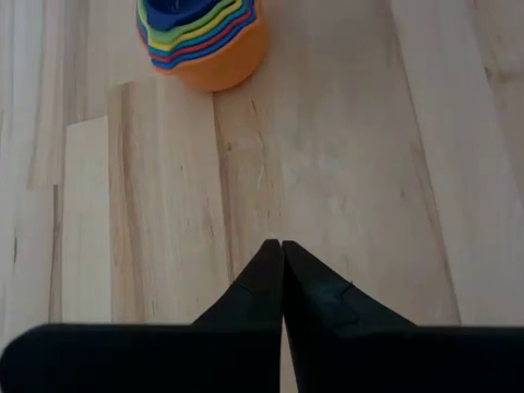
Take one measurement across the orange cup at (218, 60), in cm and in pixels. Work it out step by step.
True size ≈ 6.5 cm
Edges: (186, 83), (268, 28)
Size in the image = sqrt((268 - 186)^2 + (83 - 28)^2) = 99 px
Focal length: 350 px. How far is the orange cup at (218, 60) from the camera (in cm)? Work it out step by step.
Distance from the camera = focal length * true size / size in the image = 350 * 6.5 / 99 = 23.0 cm
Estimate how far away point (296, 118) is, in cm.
25.2
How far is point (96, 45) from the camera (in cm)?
31.1
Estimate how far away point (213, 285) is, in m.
0.24
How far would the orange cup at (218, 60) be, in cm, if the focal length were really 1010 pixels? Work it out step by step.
Distance from the camera = focal length * true size / size in the image = 1010 * 6.5 / 99 = 66.3 cm
